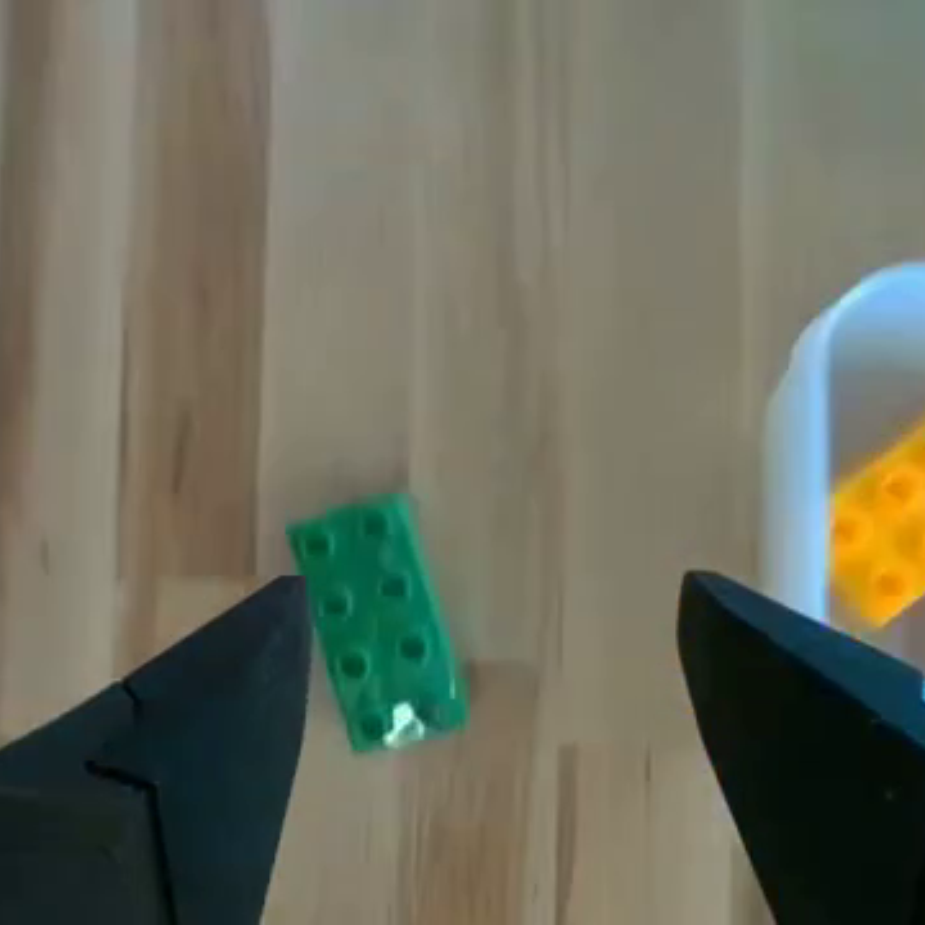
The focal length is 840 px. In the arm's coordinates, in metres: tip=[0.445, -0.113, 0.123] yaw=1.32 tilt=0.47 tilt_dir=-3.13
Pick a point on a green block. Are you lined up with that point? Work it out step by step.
Green block: at (381, 620)
Where the gripper would land: (523, 573)
Error right in the image ≈ -0.036 m
Error up in the image ≈ -0.011 m
Image right, in the arm's axes = (cos(yaw), sin(yaw)) = (cos(1.32), sin(1.32)) = (0.248, 0.969)
Image up, in the arm's axes = (-sin(yaw), cos(yaw)) = (-0.969, 0.248)
Move = error right × image right + error up × image up = -0.036 × (0.248, 0.969) + (-0.011) × (-0.969, 0.248) = (0.002, -0.038) m
Target = tip + move = (0.445, -0.113) + (0.002, -0.038) = (0.447, -0.151) m
Length of the move = √(0.002² + (-0.038)²) = 0.038 m
Lined up (within 0.02 m)? 0.038 ≥ 0.02, so no
